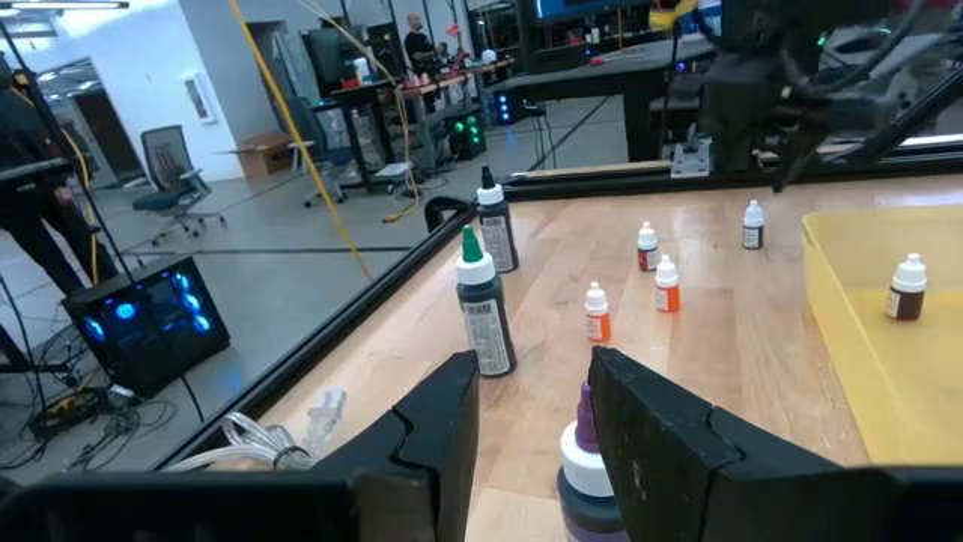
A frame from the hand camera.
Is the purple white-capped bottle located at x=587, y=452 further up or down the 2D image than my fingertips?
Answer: down
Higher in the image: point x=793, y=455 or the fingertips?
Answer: the fingertips
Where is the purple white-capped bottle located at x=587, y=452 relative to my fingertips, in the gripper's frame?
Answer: 3.5 cm right / 9.1 cm down / 7.8 cm forward
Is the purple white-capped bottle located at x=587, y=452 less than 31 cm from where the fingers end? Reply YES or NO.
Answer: YES
